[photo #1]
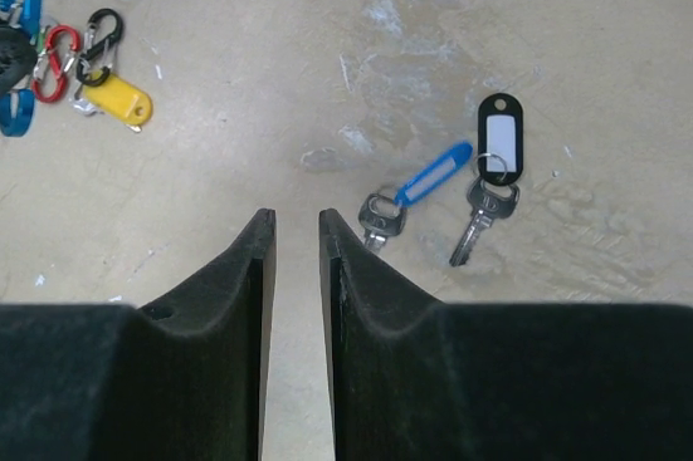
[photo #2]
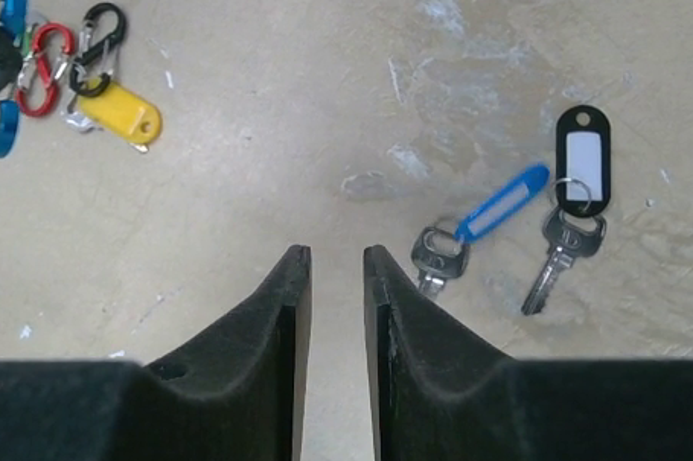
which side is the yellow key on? Left
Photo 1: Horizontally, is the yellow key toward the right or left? Left
